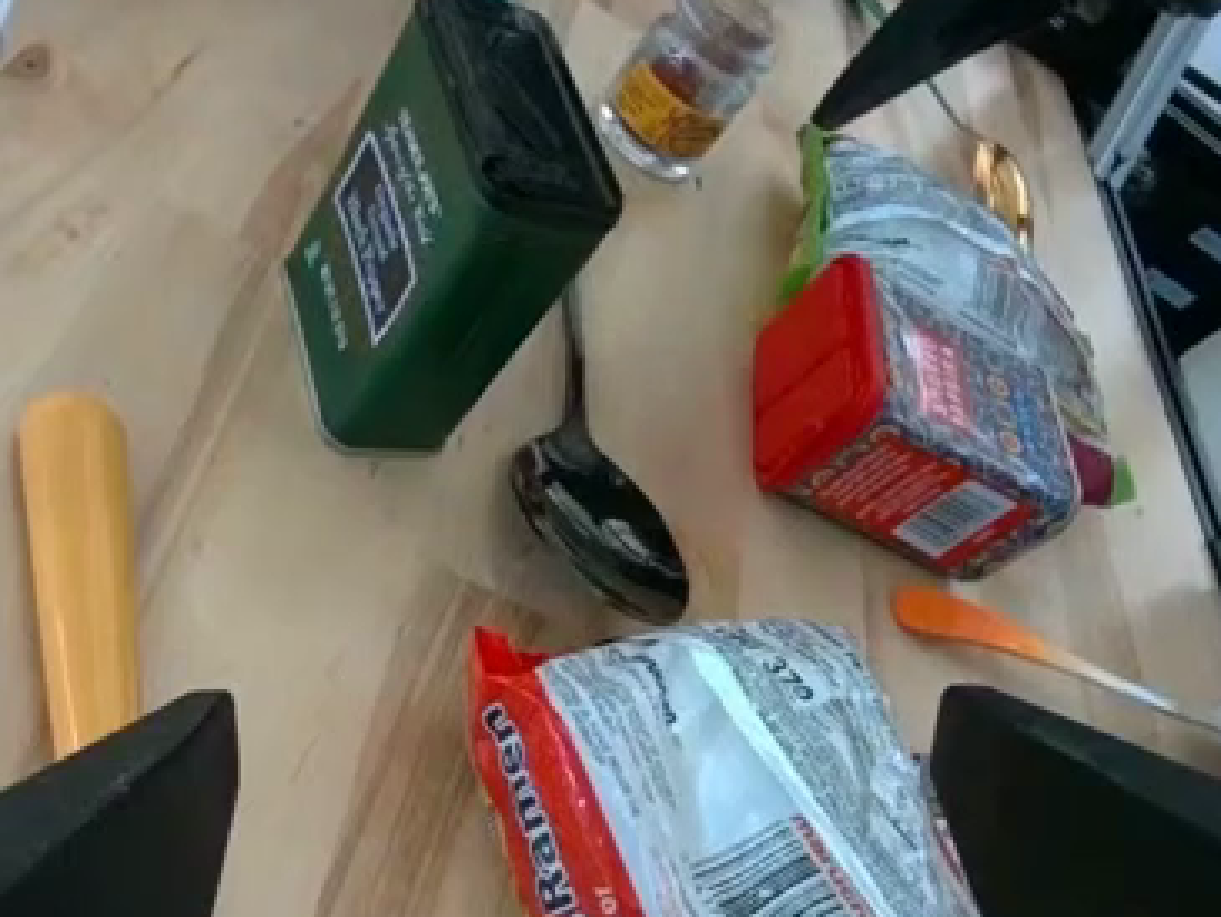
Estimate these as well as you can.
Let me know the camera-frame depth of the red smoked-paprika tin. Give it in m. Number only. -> 0.293
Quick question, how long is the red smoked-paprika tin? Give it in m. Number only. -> 0.102
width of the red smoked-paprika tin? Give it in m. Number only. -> 0.069
